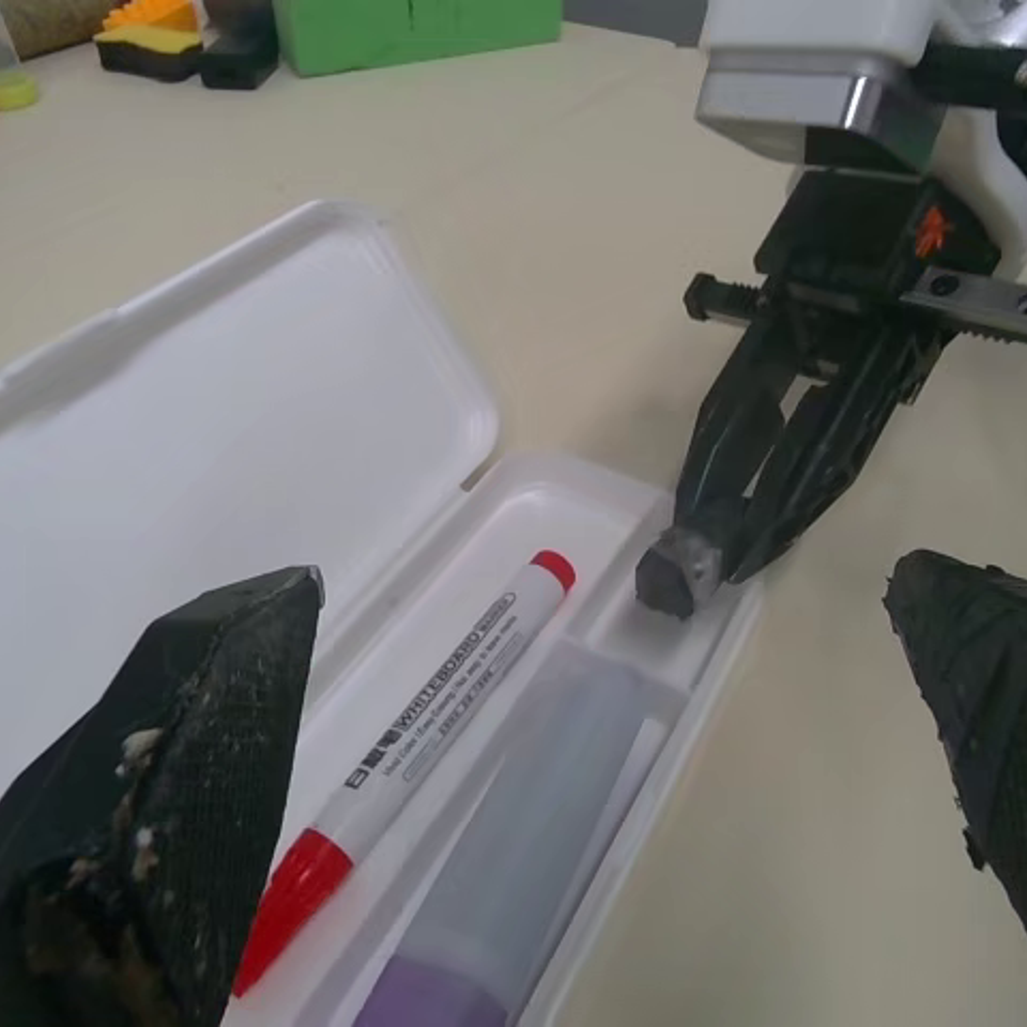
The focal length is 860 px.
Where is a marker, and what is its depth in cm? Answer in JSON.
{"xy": [336, 844], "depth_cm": 17.9}
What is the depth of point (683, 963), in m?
0.168
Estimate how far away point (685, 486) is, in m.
0.206
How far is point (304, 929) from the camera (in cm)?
17.0
